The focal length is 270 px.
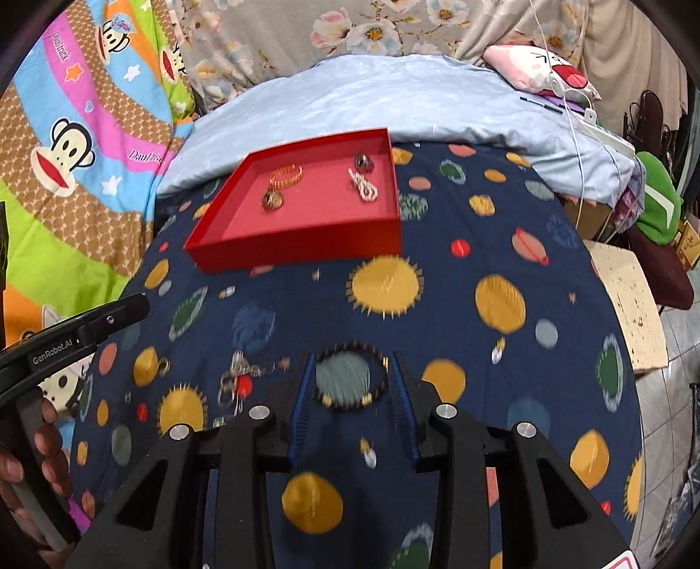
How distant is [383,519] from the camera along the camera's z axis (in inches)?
5.44

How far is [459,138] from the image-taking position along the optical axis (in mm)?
389

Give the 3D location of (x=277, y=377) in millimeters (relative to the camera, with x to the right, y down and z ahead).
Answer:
(-63, 70, 217)

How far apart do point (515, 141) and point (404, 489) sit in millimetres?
535

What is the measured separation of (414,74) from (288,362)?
0.99m

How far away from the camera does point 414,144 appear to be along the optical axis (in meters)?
0.41

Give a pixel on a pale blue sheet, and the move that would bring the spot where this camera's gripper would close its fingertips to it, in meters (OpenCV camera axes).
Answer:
(372, 96), offset (0.051, -0.530, 0.416)

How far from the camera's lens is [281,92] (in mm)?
762

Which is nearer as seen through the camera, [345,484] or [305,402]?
[305,402]

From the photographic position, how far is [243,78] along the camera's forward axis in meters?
0.86

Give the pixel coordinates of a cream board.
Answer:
(630, 298)

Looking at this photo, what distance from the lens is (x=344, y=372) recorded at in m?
0.21

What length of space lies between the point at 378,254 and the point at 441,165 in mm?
212

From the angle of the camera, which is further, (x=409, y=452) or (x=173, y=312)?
(x=173, y=312)

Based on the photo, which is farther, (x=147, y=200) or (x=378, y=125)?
(x=147, y=200)

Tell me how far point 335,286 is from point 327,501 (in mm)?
190

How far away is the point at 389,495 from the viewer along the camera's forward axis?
14.9cm

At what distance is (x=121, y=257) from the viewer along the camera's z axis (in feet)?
1.31

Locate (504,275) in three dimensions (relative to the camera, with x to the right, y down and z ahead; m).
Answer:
(0.149, -0.019, 0.233)

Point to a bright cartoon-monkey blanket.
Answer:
(79, 145)
